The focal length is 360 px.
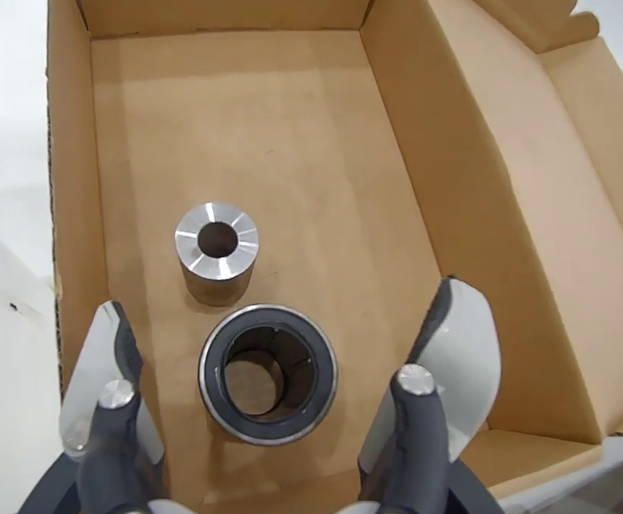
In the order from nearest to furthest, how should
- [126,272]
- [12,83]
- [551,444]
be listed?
[551,444]
[126,272]
[12,83]

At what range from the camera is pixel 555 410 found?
16.8cm

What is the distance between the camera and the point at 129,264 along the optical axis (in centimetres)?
19.4

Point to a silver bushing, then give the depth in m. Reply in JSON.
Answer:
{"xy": [217, 264], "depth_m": 0.154}

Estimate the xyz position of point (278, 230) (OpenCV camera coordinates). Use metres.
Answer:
(-0.022, -0.016, 0.221)

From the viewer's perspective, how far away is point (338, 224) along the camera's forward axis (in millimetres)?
231

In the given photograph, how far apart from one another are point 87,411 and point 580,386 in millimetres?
192

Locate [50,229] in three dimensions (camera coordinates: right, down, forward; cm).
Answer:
(-15.2, -1.6, 19.7)

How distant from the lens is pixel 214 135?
235 millimetres

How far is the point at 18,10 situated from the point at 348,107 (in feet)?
0.82

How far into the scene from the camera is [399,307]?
0.22m

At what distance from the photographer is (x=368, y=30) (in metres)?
0.28

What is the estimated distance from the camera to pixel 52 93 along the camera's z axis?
6.11 inches

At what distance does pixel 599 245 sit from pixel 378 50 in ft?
0.67

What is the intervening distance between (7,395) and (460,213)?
26.4cm

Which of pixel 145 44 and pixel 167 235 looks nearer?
pixel 167 235

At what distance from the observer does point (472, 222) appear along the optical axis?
0.686 ft

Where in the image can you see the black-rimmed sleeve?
[268, 429]

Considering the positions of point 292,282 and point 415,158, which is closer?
point 292,282
